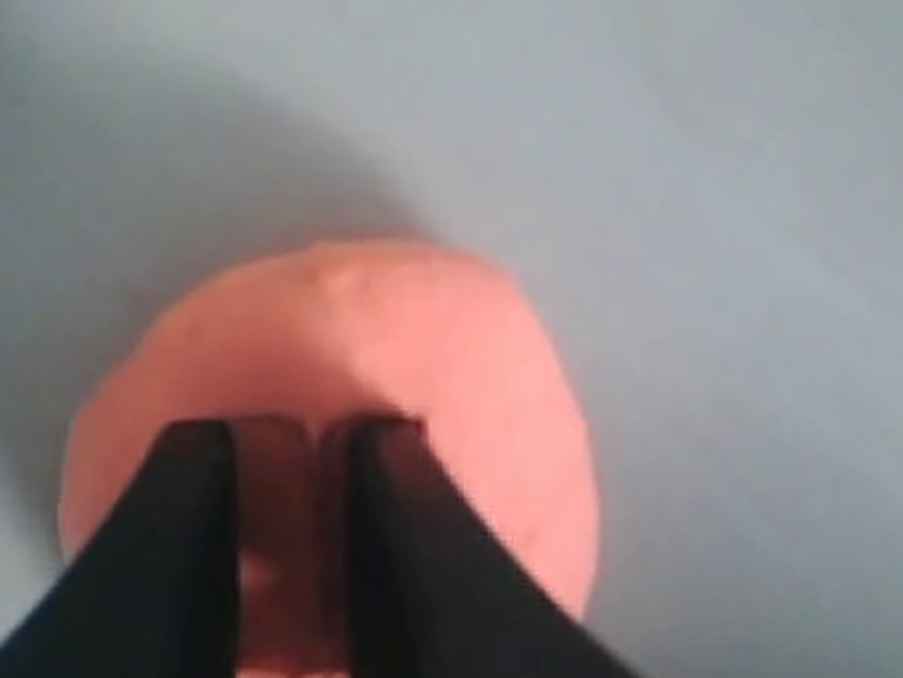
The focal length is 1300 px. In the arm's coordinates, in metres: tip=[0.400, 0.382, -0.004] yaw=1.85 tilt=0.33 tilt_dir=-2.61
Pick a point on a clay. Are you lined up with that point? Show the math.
Clay: pixel (319, 337)
Where the gripper would land: (298, 521)
Error right in the image ≈ 0.002 m
Error up in the image ≈ 0.016 m
Image right, in the arm's axes = (cos(yaw), sin(yaw)) = (cos(1.85), sin(1.85)) = (-0.276, 0.961)
Image up, in the arm's axes = (-sin(yaw), cos(yaw)) = (-0.961, -0.276)
Move = error right × image right + error up × image up = 0.002 × (-0.276, 0.961) + 0.016 × (-0.961, -0.276) = (-0.016, -0.002) m
Goal = tip + move = (0.400, 0.382) + (-0.016, -0.002) = (0.384, 0.380) m
Length of the move = √((-0.016)² + (-0.002)²) = 0.016 m
Lined up (within 0.02 m)? 0.016 < 0.02, so yes
